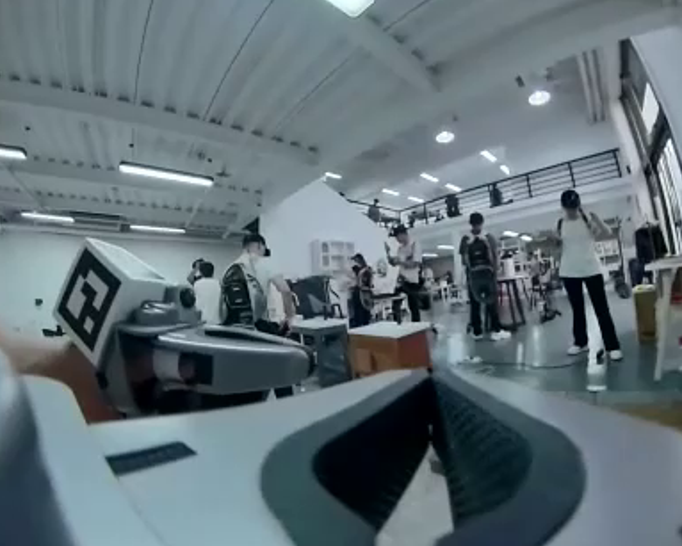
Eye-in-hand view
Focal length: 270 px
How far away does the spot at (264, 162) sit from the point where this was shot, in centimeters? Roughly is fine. 345
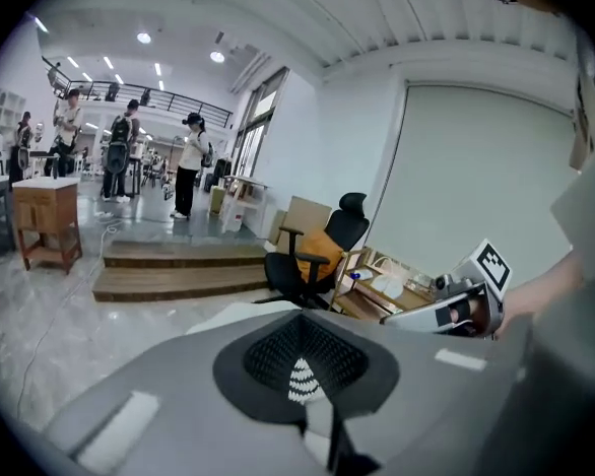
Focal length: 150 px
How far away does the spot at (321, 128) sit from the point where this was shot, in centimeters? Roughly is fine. 162
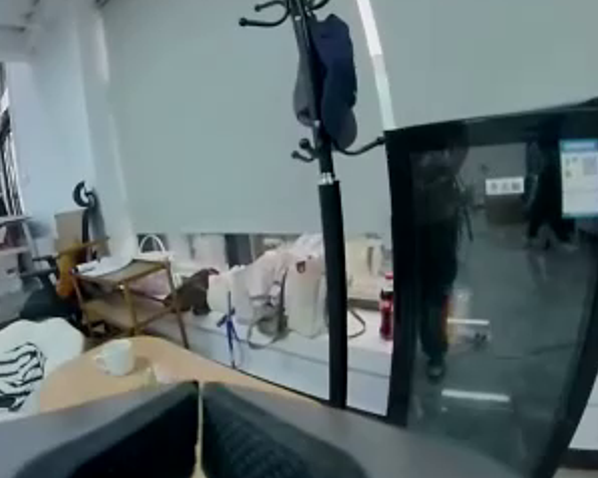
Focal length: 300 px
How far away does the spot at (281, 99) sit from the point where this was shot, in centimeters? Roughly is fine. 123
